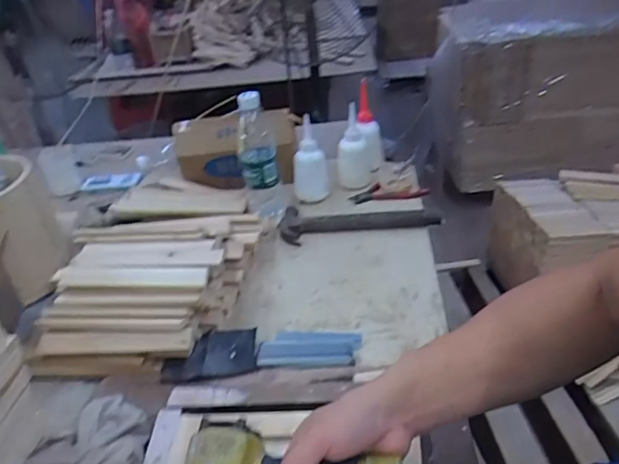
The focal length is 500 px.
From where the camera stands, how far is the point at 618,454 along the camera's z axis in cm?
110.0

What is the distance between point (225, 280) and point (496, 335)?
17.03 inches

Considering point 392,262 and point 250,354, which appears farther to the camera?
point 392,262

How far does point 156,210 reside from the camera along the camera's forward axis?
869 mm

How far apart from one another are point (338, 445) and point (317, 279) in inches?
14.25

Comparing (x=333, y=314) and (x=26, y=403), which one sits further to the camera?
(x=333, y=314)

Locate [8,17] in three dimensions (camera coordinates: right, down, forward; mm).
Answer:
(-687, -489, 1147)

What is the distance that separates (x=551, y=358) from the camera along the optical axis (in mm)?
446

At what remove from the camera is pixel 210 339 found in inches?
25.38

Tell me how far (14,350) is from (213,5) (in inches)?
73.12

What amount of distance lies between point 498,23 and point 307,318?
5.078ft

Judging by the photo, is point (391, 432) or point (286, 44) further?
point (286, 44)

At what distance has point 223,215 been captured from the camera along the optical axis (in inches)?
33.79

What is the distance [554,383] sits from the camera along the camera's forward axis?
18.01 inches

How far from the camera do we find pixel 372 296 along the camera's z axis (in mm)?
710

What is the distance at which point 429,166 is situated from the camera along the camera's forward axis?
96.28 inches

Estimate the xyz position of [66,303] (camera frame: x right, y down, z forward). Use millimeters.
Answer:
(-323, 95, 667)

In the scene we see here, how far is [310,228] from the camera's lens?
0.858 meters

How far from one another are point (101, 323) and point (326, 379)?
301 mm

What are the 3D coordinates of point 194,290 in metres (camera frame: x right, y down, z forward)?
(-0.150, 0.076, 0.651)

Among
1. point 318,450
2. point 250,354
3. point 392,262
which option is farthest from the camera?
point 392,262

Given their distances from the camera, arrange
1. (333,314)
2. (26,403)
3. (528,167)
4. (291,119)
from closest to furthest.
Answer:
1. (26,403)
2. (333,314)
3. (291,119)
4. (528,167)

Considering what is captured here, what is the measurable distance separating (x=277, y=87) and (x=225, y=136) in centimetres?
84.5
